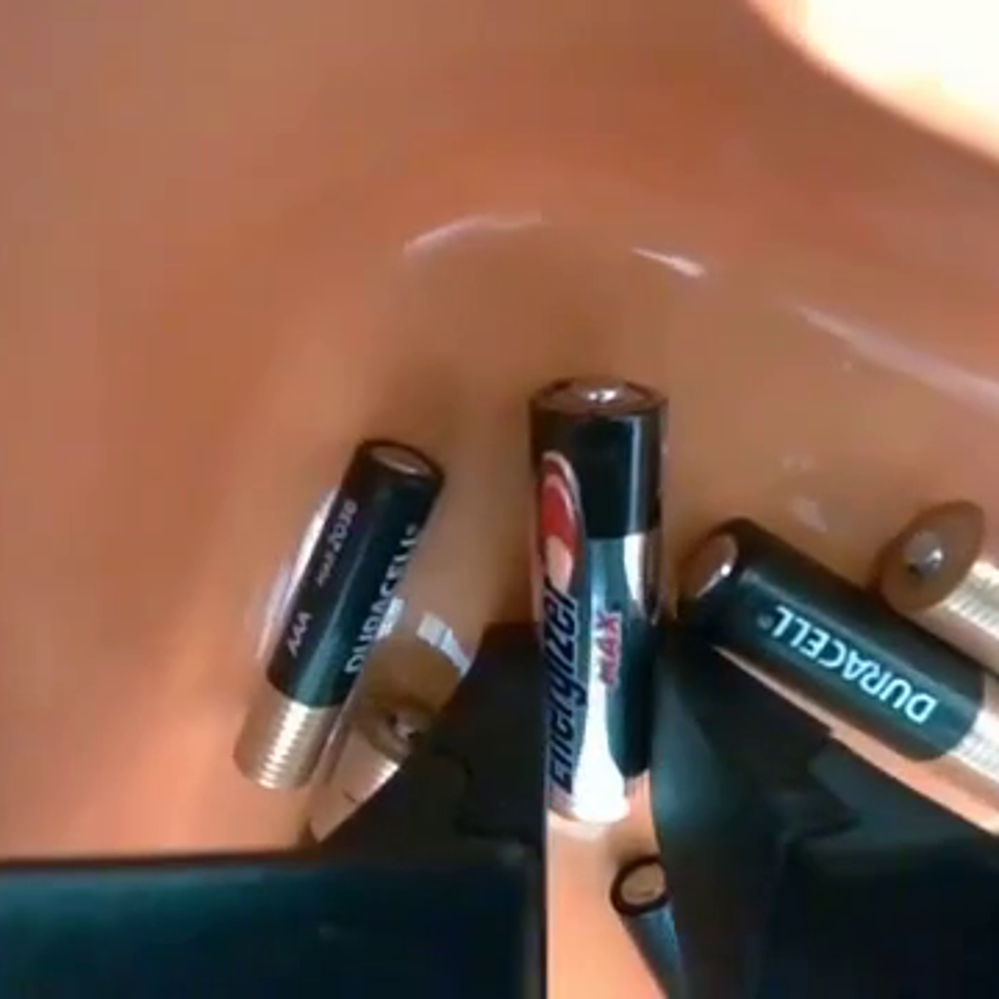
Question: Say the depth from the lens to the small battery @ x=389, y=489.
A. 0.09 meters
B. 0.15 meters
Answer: A

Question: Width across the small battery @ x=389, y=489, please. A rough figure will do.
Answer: 0.01 meters

